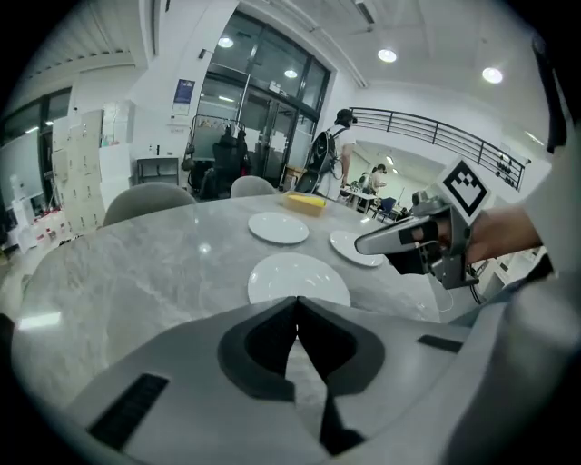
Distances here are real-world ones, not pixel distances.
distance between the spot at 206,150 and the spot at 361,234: 310.6 cm
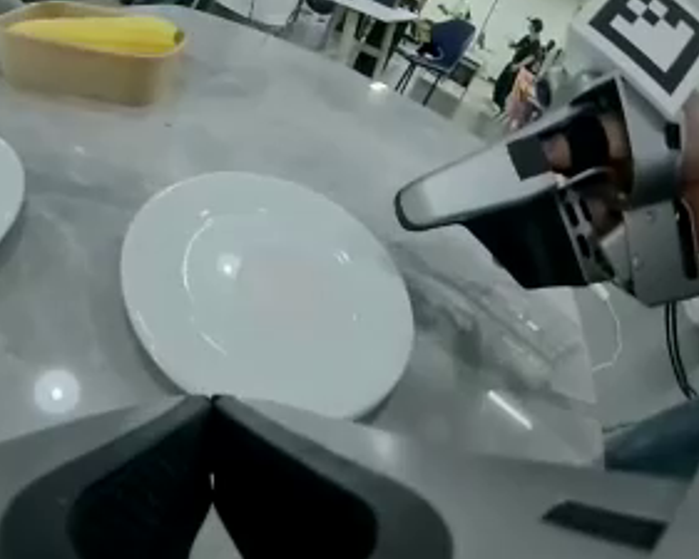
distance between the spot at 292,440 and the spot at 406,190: 16.1 cm
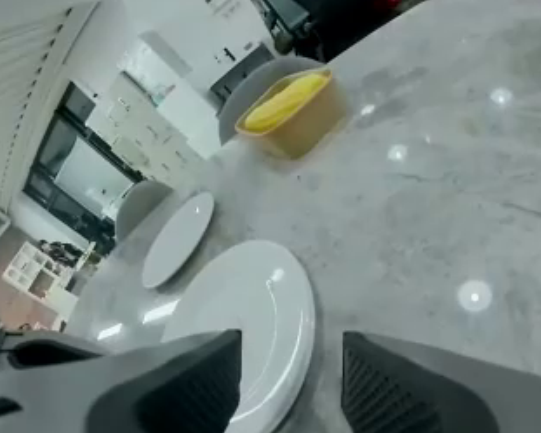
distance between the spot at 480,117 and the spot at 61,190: 544.9 cm
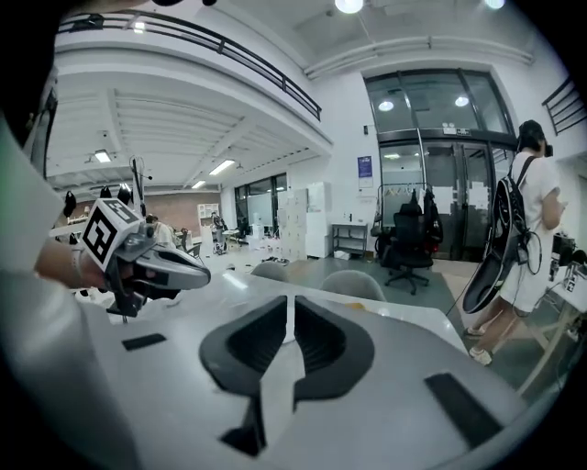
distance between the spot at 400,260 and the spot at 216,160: 437.8 cm
